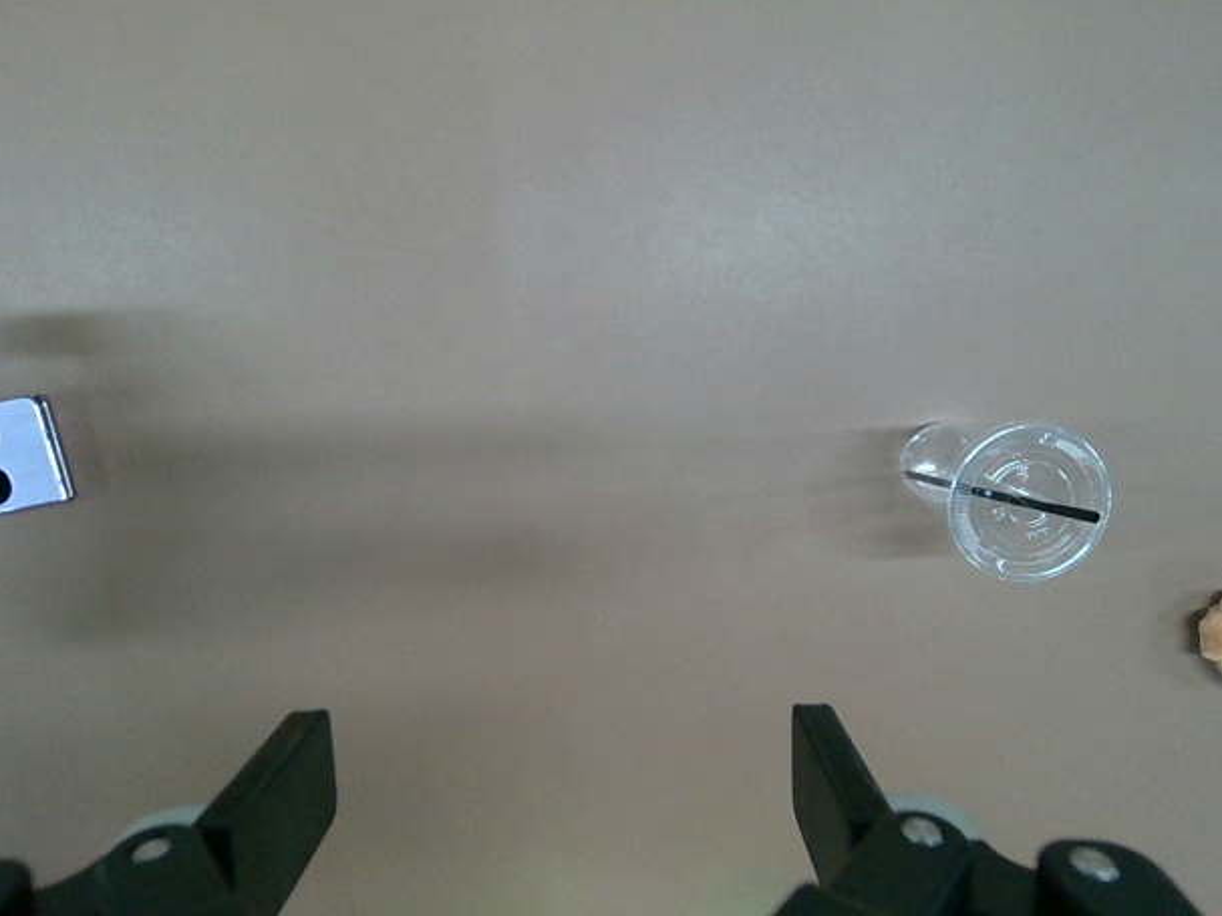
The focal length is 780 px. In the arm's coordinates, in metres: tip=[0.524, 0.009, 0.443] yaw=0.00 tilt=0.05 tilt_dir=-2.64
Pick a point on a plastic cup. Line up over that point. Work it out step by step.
Plastic cup: pixel (1029, 502)
Going straight down, the gripper lands at: (618, 433)
Gap right in the picture ≈ 0.248 m
Gap up in the picture ≈ -0.024 m
Picture right, in the arm's axes = (cos(yaw), sin(yaw)) = (cos(0.00), sin(0.00)) = (1.000, 0.000)
Picture up, in the arm's axes = (-sin(yaw), cos(yaw)) = (0.000, 1.000)
Move = gap right · picture right + gap up · picture up = 0.248 · (1.000, 0.000) + (-0.024) · (0.000, 1.000) = (0.248, -0.024) m
Goal = tip + move = (0.524, 0.009) + (0.248, -0.024) = (0.772, -0.015) m
Length of the move = √(0.248² + (-0.024)²) = 0.249 m
Lined up before the move (within 0.02 m)? 0.249 ≥ 0.02, so no
